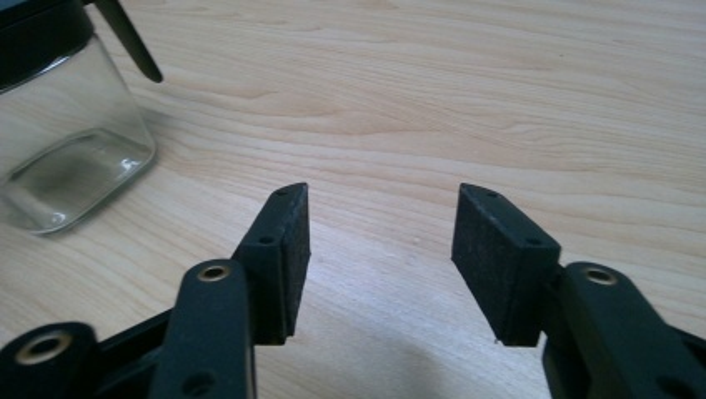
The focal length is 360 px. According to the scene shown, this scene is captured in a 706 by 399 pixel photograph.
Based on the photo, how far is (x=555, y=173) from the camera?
7.03 inches

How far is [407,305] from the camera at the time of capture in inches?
5.34

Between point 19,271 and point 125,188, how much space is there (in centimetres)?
5.3

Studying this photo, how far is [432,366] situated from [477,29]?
10.34 inches

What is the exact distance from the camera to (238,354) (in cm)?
5.1

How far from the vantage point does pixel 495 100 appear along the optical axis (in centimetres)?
22.1

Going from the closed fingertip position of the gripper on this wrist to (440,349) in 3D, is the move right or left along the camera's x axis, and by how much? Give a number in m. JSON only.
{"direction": "right", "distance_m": 0.022}

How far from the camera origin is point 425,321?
0.431ft

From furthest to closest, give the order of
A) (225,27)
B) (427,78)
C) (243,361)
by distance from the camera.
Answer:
(225,27) → (427,78) → (243,361)

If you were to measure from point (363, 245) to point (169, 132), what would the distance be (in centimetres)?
13.7

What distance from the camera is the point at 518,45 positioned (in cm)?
26.6

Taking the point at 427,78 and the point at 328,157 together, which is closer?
the point at 328,157

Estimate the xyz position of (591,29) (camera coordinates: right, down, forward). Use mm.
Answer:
(189, -135, 282)

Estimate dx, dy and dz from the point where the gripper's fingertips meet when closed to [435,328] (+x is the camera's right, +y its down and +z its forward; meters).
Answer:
(0.021, 0.038, 0.017)

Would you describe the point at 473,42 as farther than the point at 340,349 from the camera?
Yes

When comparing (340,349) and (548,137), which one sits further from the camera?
(548,137)

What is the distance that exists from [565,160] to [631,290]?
140 mm

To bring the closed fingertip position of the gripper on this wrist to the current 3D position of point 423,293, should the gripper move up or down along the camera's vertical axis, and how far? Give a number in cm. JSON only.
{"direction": "down", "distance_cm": 2.7}

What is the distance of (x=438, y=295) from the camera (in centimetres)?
13.8

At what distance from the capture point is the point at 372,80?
0.238 metres

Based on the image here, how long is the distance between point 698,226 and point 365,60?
0.673ft

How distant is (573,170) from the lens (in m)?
0.179

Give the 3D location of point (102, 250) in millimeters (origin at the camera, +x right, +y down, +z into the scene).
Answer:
(-108, 22, 155)

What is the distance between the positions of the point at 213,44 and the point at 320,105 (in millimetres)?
124

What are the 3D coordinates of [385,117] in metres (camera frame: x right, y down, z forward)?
(0.020, -0.049, 0.212)

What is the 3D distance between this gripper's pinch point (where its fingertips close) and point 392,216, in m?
0.052

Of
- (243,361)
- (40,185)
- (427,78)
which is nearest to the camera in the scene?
(243,361)
